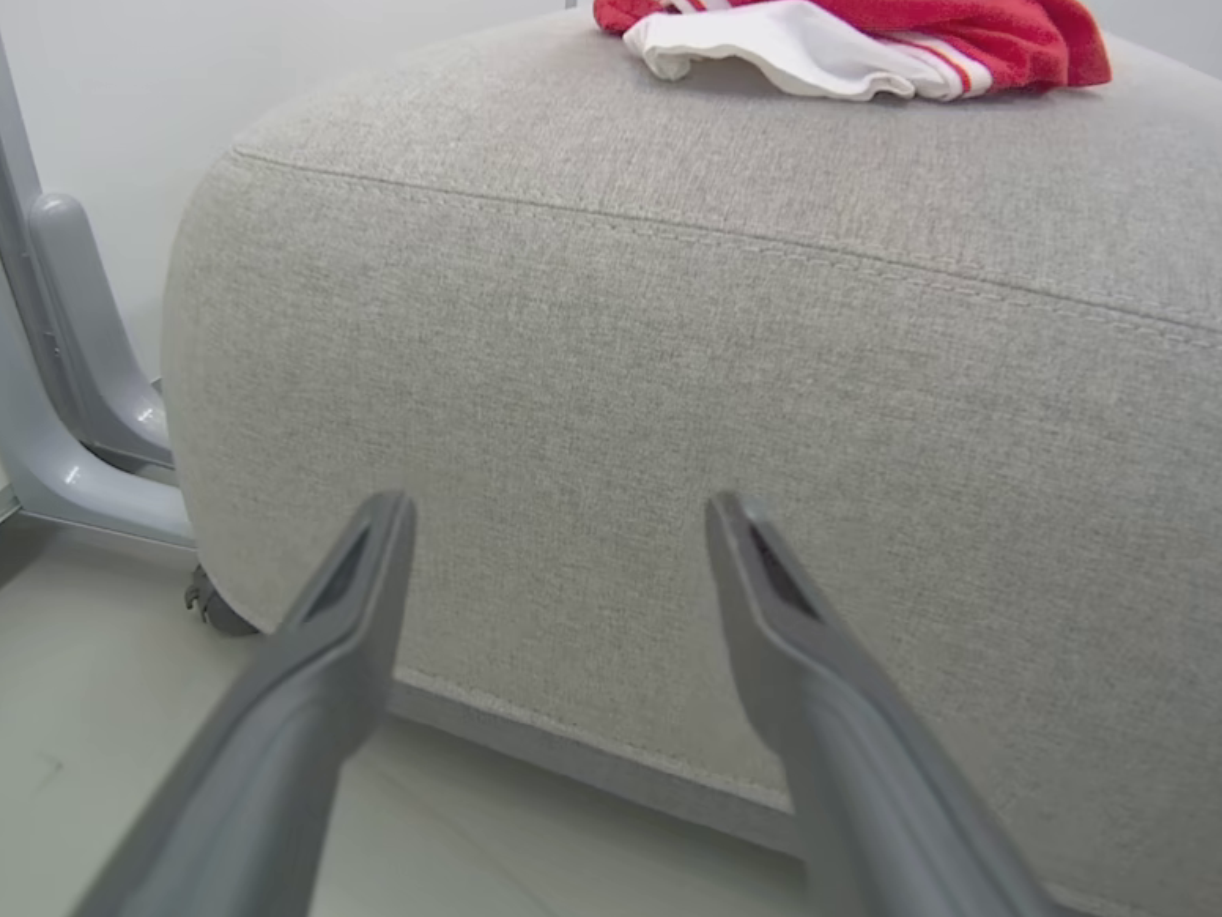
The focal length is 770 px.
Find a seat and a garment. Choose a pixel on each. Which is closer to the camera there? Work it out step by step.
Seat: pixel (1133, 383), depth ~ 20.4 cm
Garment: pixel (944, 29), depth ~ 28.2 cm
Compare the depths: 20.4 < 28.2
Closer to the camera: seat
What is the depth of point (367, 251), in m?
0.263
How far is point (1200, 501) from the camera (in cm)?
20.2
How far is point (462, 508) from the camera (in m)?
0.282
